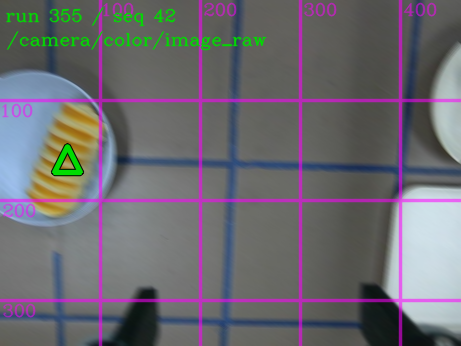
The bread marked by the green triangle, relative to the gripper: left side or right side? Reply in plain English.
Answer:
For the bread marked by the green triangle, it's left.
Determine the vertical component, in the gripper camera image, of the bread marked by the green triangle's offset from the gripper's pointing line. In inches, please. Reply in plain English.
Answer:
Looks like 1.8 inches up.
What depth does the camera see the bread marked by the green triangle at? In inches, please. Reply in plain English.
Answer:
16.5 inches from the camera.
